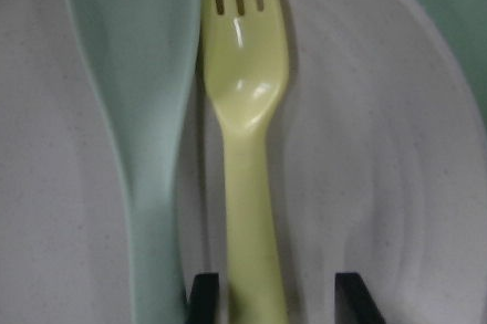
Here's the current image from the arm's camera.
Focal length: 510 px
> To reach the plate at <6, 246> from the image centre, should the gripper move away from or towards the image's right edge?
[A] towards [B] away from
[B]
> If this photo were printed on thin paper, held up to a light and viewed from the back, on which side would the plate at <6, 246> be: left or right?
[A] left [B] right
[B]
